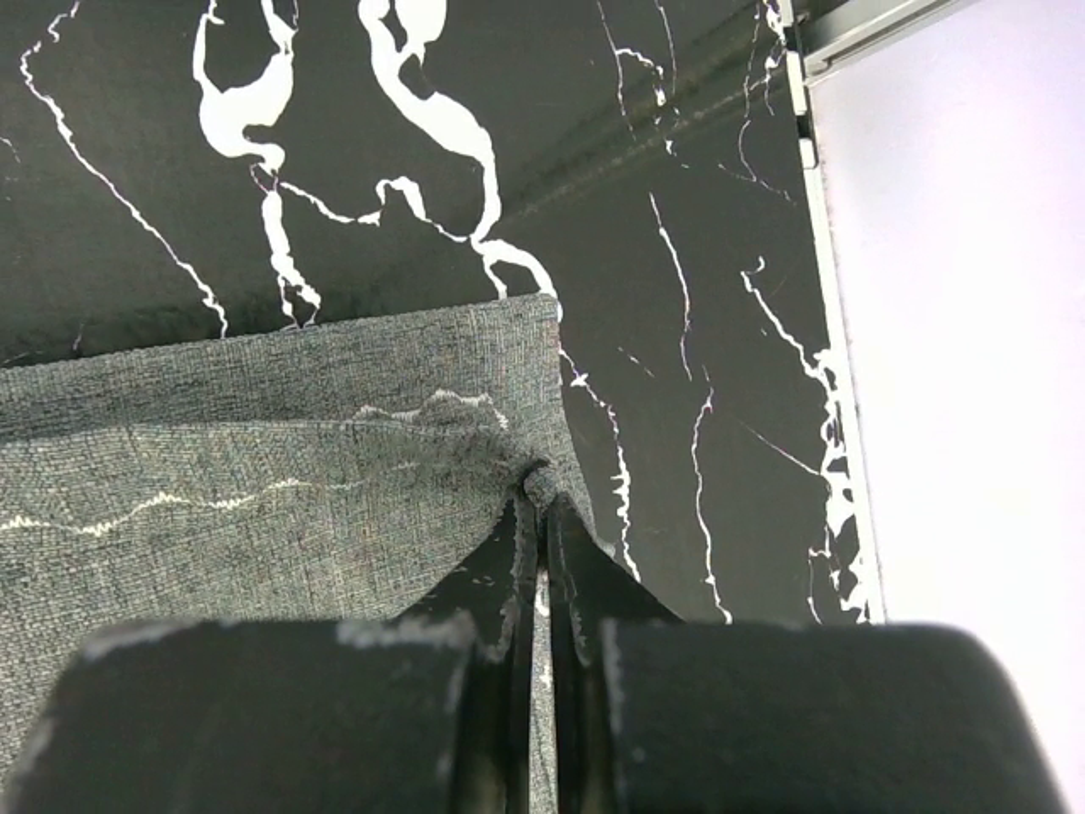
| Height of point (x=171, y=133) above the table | 0.00 m |
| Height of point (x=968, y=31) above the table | 0.02 m |
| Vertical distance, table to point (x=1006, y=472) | 0.02 m |
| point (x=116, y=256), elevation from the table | 0.00 m |
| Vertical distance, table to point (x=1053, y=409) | 0.04 m |
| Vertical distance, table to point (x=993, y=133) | 0.03 m |
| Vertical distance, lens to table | 0.16 m |
